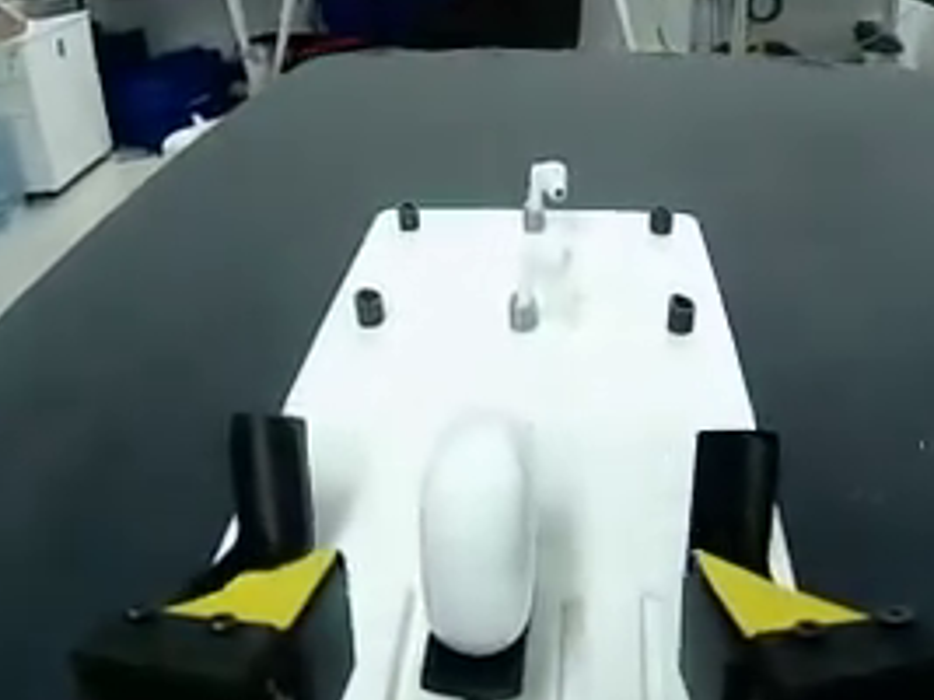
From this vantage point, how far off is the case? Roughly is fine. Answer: ~0.14 meters
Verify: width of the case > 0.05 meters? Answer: no
